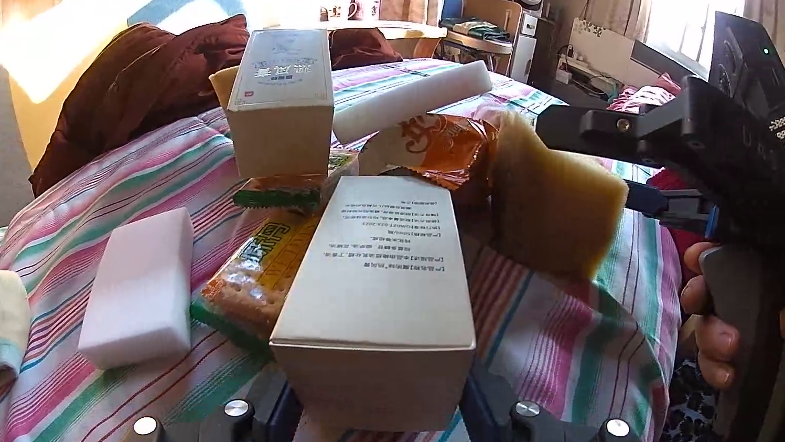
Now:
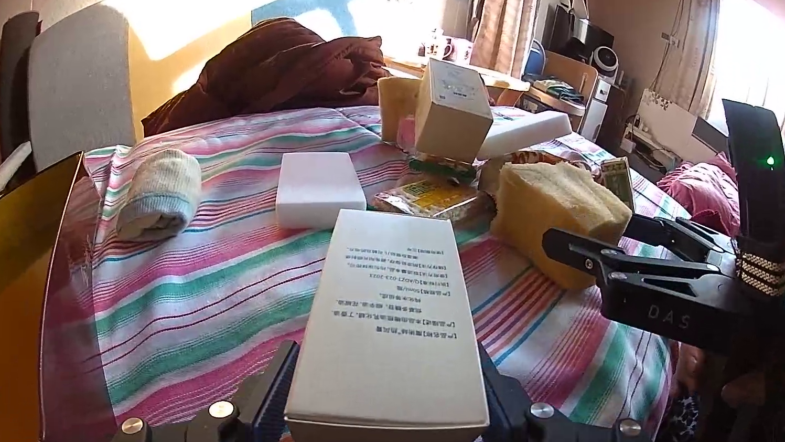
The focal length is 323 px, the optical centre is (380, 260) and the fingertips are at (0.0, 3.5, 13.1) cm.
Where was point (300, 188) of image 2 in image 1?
[114, 295]
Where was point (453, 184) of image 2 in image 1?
[299, 215]
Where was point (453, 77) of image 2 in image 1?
[283, 52]
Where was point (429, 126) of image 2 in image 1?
[236, 140]
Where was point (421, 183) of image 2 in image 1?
[267, 224]
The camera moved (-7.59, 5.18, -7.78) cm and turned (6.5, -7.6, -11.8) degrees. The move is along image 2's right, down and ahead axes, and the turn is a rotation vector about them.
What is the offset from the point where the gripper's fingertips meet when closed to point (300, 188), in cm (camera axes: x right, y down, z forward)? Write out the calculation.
Same point in image 1: (114, 295)
Lens distortion: too large to triangulate
Depth ≈ 21.3 cm
Right of the camera ≈ -5.5 cm
Down from the camera ≈ -4.9 cm
Offset = (right, down, depth) - fingertips = (-5.5, -4.9, 21.3) - (0.0, 3.5, 13.1) = (-5.5, -8.4, 8.2) cm
Between the fingers? no
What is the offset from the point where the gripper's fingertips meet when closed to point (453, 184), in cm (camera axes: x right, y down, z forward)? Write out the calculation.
Same point in image 1: (299, 215)
Lens distortion: small
Without the rotation = (299, 215) rotated by (-6.5, 7.6, 11.8) degrees = (350, 242)
Disparity in x = 350 - 453 = -103 px
Pixels from centre = 350 - 380 = -30 px
Depth = (focal length · move right - pixels from centre · move ahead) / disparity = (323 · (-7.59) - (-30) · (-7.78)) / (-103) = (-2451.57 - 233.4) / (-103) = -2684.97 / (-103) = 26.1 cm
Right of the camera ≈ 6.1 cm
Down from the camera ≈ -6.3 cm
Offset = (right, down, depth) - fingertips = (6.1, -6.3, 26.1) - (0.0, 3.5, 13.1) = (6.1, -9.8, 13.0) cm
Between the fingers? no
